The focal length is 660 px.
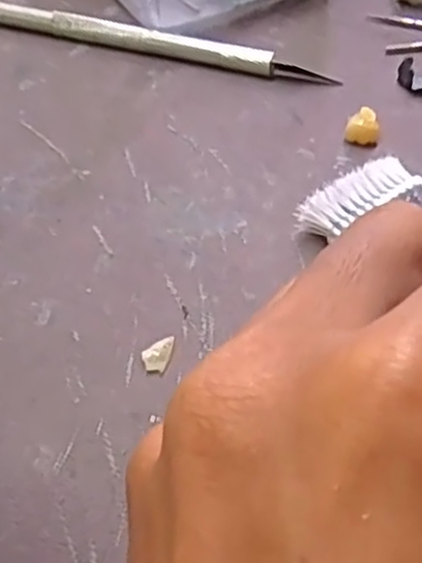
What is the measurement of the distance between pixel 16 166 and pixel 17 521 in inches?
4.85

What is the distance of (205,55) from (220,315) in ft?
0.395

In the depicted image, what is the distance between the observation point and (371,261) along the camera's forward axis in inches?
4.07

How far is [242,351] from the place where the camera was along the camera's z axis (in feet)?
0.290

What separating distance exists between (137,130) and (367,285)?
0.156 m

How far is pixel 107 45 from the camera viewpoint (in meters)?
0.273

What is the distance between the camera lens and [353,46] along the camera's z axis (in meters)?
0.268

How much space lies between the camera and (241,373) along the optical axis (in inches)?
3.32

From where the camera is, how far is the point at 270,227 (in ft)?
0.665

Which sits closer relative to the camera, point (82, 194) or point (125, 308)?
point (125, 308)

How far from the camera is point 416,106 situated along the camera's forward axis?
0.239 metres

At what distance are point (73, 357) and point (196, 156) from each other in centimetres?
8.5

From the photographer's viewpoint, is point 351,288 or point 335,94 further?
point 335,94

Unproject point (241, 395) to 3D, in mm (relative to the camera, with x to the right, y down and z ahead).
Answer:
(4, 14, 82)

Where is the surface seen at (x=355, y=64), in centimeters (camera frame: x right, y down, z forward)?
(5.5, -8.0, 25.9)

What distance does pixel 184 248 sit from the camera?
19.9cm

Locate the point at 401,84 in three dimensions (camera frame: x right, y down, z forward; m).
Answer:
(0.069, -0.069, 0.246)

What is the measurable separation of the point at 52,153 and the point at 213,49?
0.240 feet

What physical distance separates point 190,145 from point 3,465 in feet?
0.401

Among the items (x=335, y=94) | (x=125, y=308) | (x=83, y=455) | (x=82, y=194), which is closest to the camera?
(x=83, y=455)

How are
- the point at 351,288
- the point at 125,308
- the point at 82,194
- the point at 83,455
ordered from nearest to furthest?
the point at 351,288 < the point at 83,455 < the point at 125,308 < the point at 82,194

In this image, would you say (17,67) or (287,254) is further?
(17,67)

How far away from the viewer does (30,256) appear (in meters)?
0.201
